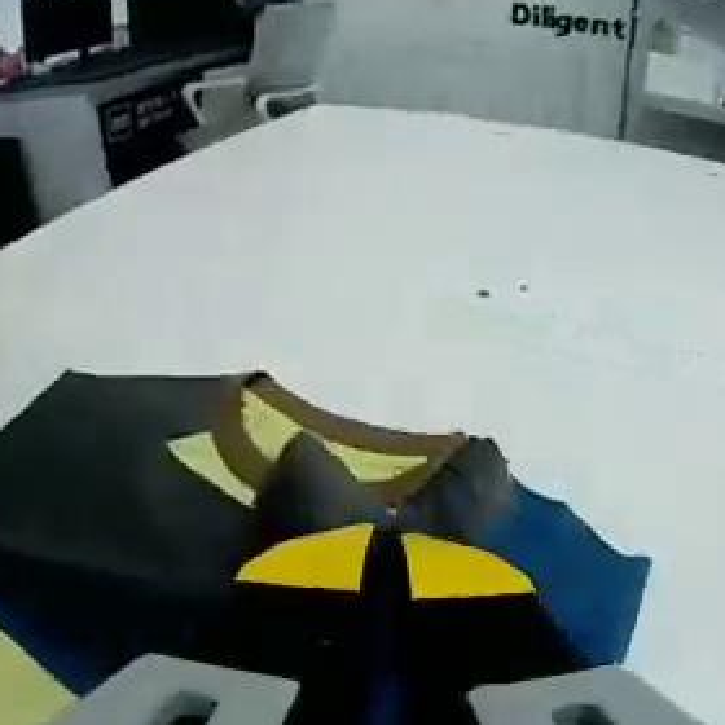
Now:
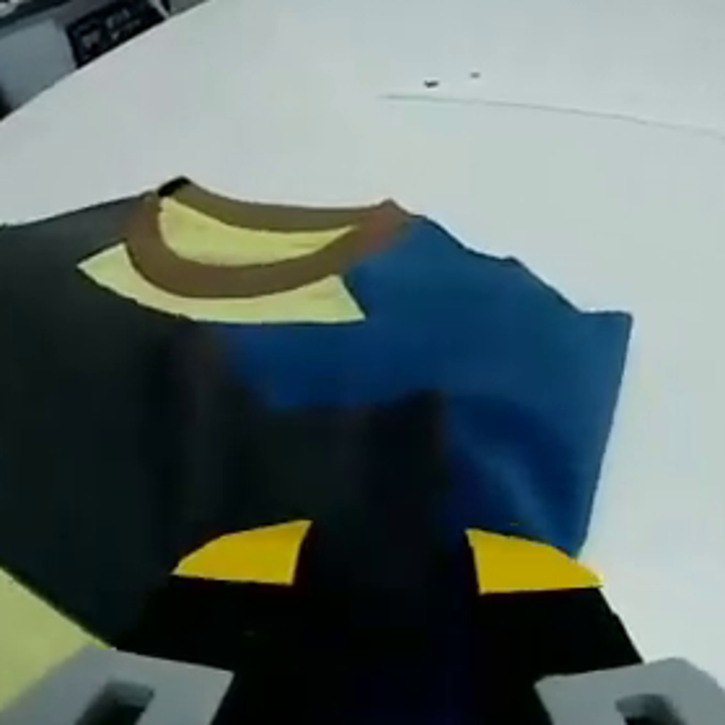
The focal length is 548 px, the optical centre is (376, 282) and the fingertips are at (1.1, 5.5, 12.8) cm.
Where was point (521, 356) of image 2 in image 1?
[566, 592]
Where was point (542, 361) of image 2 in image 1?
[578, 596]
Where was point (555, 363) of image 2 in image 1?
[588, 599]
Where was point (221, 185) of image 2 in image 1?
[296, 386]
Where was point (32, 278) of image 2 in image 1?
[113, 443]
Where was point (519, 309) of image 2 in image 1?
[564, 548]
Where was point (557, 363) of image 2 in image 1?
[590, 600]
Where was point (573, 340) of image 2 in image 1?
[604, 580]
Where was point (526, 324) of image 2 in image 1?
[569, 563]
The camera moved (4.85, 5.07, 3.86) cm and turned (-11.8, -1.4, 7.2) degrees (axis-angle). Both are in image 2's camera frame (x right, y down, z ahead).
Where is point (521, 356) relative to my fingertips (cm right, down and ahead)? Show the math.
Same point in image 1: (566, 592)
Lens distortion: too large to triangulate
Depth by eye ≈ 16.6 cm
Right of the camera = (x − centre x) × depth ÷ focal length = (521 − 376) × 16.6 ÷ 548 = 4.4 cm
Down from the camera = (y − centre y) × depth ÷ focal length = (356 − 282) × 16.6 ÷ 548 = 2.2 cm
Offset = (right, down, depth) − fingertips = (4.4, 2.2, 16.6) − (1.1, 5.5, 12.8) = (3.3, -3.3, 3.8) cm
Between the fingers? no
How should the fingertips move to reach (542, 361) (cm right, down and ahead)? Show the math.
Same point in image 1: (578, 596)
Lens distortion: too large to triangulate
Depth by eye ≈ 16.2 cm
Right of the camera ≈ 5.1 cm
Down from the camera ≈ 2.4 cm
Offset = (right, down, depth) − fingertips = (5.1, 2.4, 16.2) − (1.1, 5.5, 12.8) = (4.0, -3.1, 3.4) cm
Between the fingers? no
